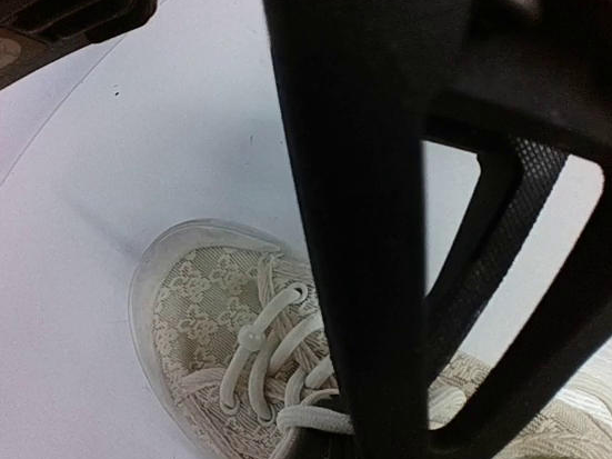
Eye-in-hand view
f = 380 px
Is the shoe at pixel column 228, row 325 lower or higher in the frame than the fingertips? higher
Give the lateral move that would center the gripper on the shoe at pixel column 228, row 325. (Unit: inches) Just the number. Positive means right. -1.9
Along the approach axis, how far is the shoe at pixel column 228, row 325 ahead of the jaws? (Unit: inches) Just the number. 2.0
